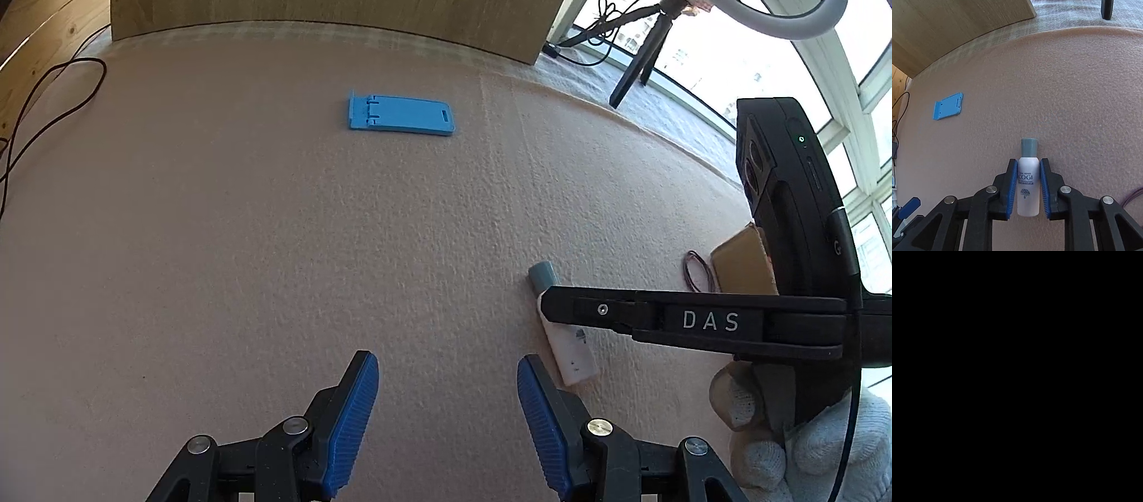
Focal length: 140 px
Camera-to-bottle at (1028, 187) range? Answer: Roughly 109 millimetres.
Depth-wise, the spot at pixel (1016, 237) or the spot at pixel (932, 134): which comes first? Answer: The spot at pixel (1016, 237).
Which of these two is further from the camera: the spot at pixel (960, 108), the spot at pixel (926, 155)? Answer: The spot at pixel (926, 155).
Does the spot at pixel (1062, 136) lie beyond 70 millimetres of the camera? Answer: Yes.
For this image, determine the depth of the spot at pixel (1087, 62). Answer: Roughly 121 millimetres.
Need depth of the spot at pixel (1084, 66) from the camera. Answer: Roughly 122 millimetres.
From the spot at pixel (1087, 62), how far is the bottle at (1028, 187)? Answer: Roughly 135 millimetres.
